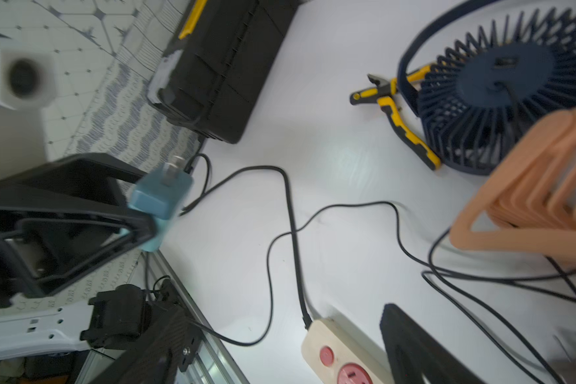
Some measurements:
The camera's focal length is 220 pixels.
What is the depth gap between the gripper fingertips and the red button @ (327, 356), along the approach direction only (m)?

0.078 meters or so.

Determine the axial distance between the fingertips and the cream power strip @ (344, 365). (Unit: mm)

That'd be 66 millimeters.

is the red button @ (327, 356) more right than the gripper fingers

yes

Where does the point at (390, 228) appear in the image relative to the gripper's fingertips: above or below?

The point at (390, 228) appears above the gripper's fingertips in the image.

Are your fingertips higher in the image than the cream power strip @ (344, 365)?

Yes.

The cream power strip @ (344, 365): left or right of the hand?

right

